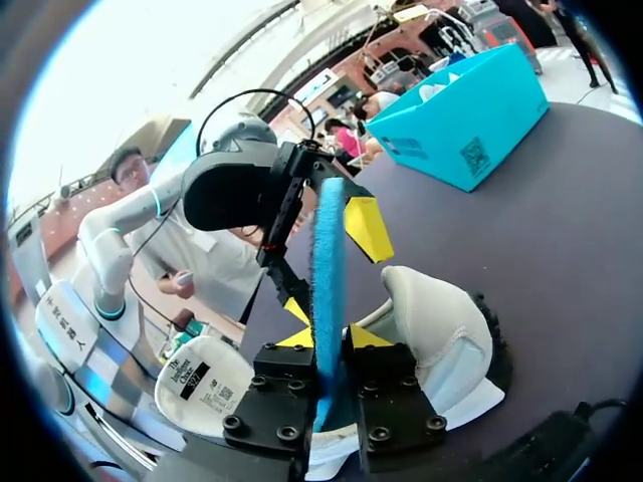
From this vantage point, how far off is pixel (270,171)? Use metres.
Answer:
Around 0.160 metres
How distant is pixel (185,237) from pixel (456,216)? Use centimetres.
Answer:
Around 91.7 centimetres
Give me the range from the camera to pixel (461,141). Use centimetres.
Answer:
Around 21.4 centimetres
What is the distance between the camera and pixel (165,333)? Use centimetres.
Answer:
Around 177.7 centimetres
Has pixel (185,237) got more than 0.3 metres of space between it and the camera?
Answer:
Yep
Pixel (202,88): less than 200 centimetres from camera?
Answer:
Nope
